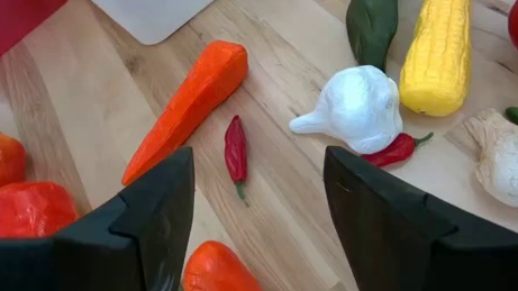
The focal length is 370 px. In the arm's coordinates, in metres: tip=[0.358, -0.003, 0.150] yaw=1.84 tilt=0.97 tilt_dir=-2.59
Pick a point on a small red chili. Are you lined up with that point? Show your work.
Small red chili: pixel (235, 151)
Going straight down, the gripper lands at: (332, 251)
Error right in the picture: about -0.058 m
Error up in the picture: about 0.071 m
Picture right, in the arm's axes = (cos(yaw), sin(yaw)) = (cos(1.84), sin(1.84)) = (-0.266, 0.964)
Picture up, in the arm's axes = (-sin(yaw), cos(yaw)) = (-0.964, -0.266)
Move = error right * picture right + error up * picture up = -0.058 * (-0.266, 0.964) + 0.071 * (-0.964, -0.266) = (-0.053, -0.075) m
Target = tip + move = (0.358, -0.003) + (-0.053, -0.075) = (0.305, -0.078) m
Length of the move = sqrt((-0.053)^2 + (-0.075)^2) = 0.092 m
Lined up (within 0.02 m)? 0.092 >= 0.02, so no
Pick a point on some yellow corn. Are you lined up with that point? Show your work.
Yellow corn: pixel (439, 39)
Going straight down, the gripper lands at: (332, 251)
Error right in the picture: about 0.090 m
Error up in the picture: about 0.116 m
Picture right, in the arm's axes = (cos(yaw), sin(yaw)) = (cos(1.84), sin(1.84)) = (-0.266, 0.964)
Picture up, in the arm's axes = (-sin(yaw), cos(yaw)) = (-0.964, -0.266)
Move = error right * picture right + error up * picture up = 0.090 * (-0.266, 0.964) + 0.116 * (-0.964, -0.266) = (-0.136, 0.056) m
Target = tip + move = (0.358, -0.003) + (-0.136, 0.056) = (0.222, 0.053) m
Length of the move = sqrt((-0.136)^2 + 0.056^2) = 0.147 m
Lined up (within 0.02 m)? 0.147 >= 0.02, so no
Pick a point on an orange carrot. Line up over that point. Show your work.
Orange carrot: pixel (192, 106)
Going straight down, the gripper lands at: (332, 251)
Error right in the picture: about -0.089 m
Error up in the picture: about 0.110 m
Picture right, in the arm's axes = (cos(yaw), sin(yaw)) = (cos(1.84), sin(1.84)) = (-0.266, 0.964)
Picture up, in the arm's axes = (-sin(yaw), cos(yaw)) = (-0.964, -0.266)
Move = error right * picture right + error up * picture up = -0.089 * (-0.266, 0.964) + 0.110 * (-0.964, -0.266) = (-0.082, -0.115) m
Target = tip + move = (0.358, -0.003) + (-0.082, -0.115) = (0.276, -0.118) m
Length of the move = sqrt((-0.082)^2 + (-0.115)^2) = 0.141 m
Lined up before moving (within 0.02 m)? 0.141 >= 0.02, so no
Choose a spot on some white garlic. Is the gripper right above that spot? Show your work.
White garlic: pixel (354, 111)
Going straight down, the gripper lands at: (332, 251)
Error right in the picture: about 0.030 m
Error up in the picture: about 0.066 m
Picture right, in the arm's axes = (cos(yaw), sin(yaw)) = (cos(1.84), sin(1.84)) = (-0.266, 0.964)
Picture up, in the arm's axes = (-sin(yaw), cos(yaw)) = (-0.964, -0.266)
Move = error right * picture right + error up * picture up = 0.030 * (-0.266, 0.964) + 0.066 * (-0.964, -0.266) = (-0.072, 0.011) m
Target = tip + move = (0.358, -0.003) + (-0.072, 0.011) = (0.286, 0.008) m
Length of the move = sqrt((-0.072)^2 + 0.011^2) = 0.073 m
Lined up (within 0.02 m)? 0.073 >= 0.02, so no
